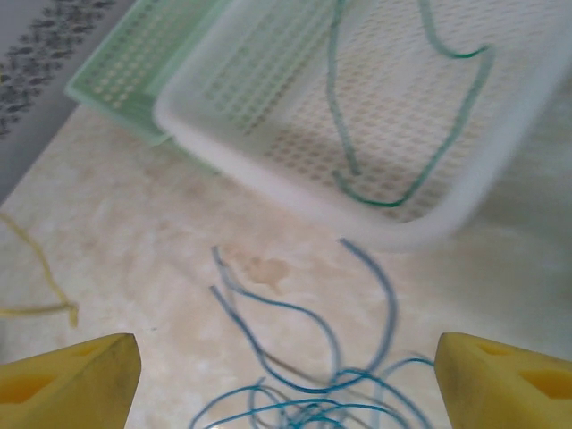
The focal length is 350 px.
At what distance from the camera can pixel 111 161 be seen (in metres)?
0.484

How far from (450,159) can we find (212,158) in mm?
178

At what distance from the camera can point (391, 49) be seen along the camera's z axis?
339 millimetres

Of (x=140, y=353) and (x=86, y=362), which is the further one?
(x=140, y=353)

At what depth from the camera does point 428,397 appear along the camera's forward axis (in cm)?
21.7

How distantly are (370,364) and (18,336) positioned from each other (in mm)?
413

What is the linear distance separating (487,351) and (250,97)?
311mm

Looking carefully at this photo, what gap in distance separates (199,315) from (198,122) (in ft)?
0.560

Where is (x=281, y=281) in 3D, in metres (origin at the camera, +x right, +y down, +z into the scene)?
(-0.004, 0.052, 0.295)

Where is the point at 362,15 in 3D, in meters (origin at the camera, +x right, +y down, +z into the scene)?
(0.082, -0.218, 0.374)

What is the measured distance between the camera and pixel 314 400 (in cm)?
24.4

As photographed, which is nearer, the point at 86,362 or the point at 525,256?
the point at 86,362

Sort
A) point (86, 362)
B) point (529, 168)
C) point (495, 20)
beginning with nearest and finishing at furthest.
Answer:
point (86, 362), point (529, 168), point (495, 20)

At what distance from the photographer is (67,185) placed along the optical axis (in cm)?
50.7

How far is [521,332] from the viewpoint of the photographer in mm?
210

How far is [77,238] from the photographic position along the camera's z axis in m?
0.443

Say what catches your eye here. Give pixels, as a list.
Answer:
- blue cables [335, 387]

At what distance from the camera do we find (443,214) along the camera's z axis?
6.03 inches
